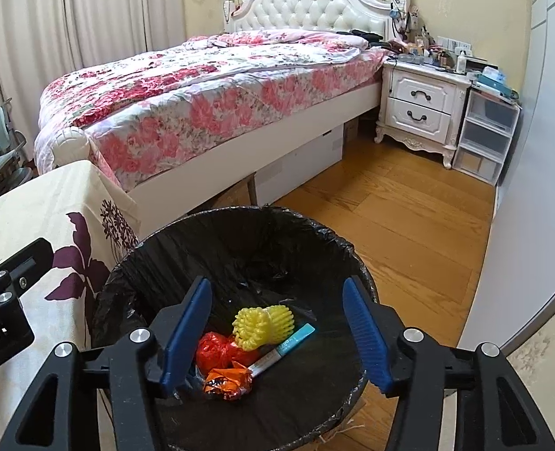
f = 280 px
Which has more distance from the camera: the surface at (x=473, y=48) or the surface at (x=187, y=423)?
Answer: The more distant is the surface at (x=473, y=48).
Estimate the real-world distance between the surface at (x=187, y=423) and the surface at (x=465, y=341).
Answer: Just about 77.1 cm.
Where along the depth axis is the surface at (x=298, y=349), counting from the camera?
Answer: About 28.1 cm from the camera.
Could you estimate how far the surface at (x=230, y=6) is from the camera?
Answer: Its depth is about 217.5 cm.
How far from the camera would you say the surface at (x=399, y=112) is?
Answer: Somewhere near 143.9 cm.
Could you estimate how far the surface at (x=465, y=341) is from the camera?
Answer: The surface at (x=465, y=341) sits about 61.2 cm away.
